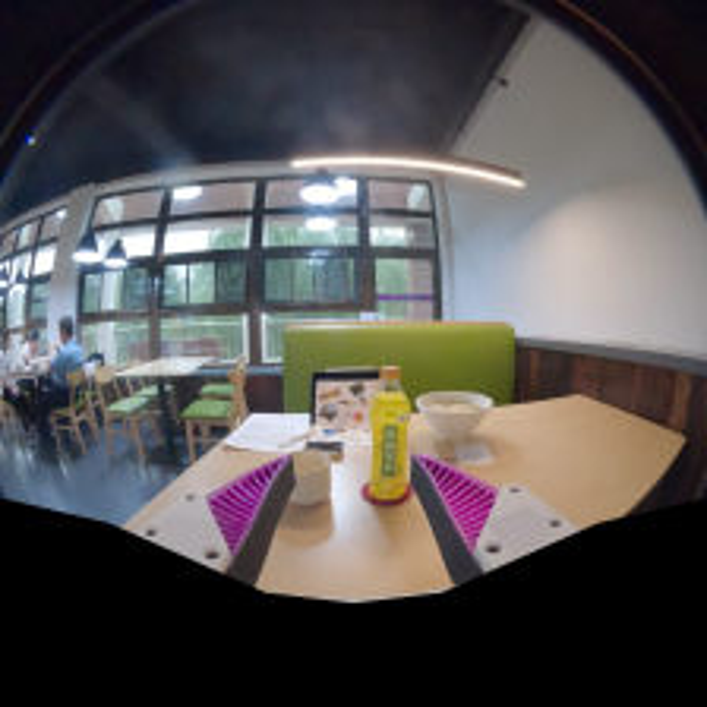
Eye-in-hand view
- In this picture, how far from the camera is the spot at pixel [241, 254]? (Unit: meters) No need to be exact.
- 2.9 metres.
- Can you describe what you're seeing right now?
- I see a wooden table in a restaurant-like room, with several things on it between my gripper's purple-ribbed fingers, and other tables, people and large windows in the background.
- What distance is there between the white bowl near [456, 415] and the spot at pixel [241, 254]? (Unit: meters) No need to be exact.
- 3.1 metres.
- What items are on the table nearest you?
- There is a yellow bottle on a red coaster, a white cup, a white bowl, some papers and a sticker-covered laptop or panel.
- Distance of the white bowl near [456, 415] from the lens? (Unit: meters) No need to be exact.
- 0.6 metres.
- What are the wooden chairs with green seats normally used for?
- Sitting on.
